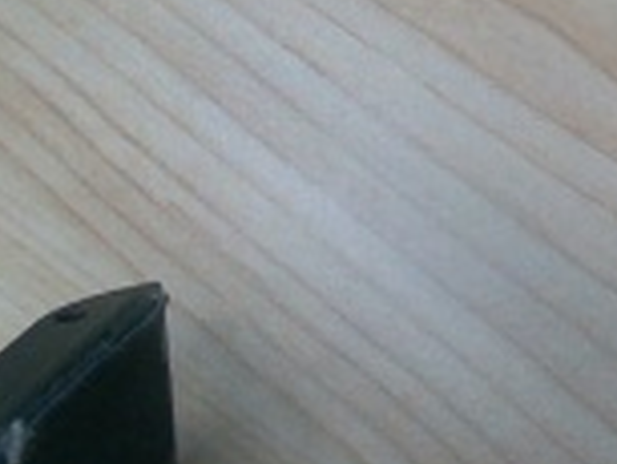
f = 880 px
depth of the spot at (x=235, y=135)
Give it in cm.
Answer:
13.2
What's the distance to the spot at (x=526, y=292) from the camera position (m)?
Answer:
0.113
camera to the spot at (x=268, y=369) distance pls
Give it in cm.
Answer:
11.4
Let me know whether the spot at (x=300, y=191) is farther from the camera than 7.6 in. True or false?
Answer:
false
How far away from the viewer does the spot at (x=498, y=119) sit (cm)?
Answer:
12.8
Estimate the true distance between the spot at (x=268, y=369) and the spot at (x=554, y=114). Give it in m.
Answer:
0.055
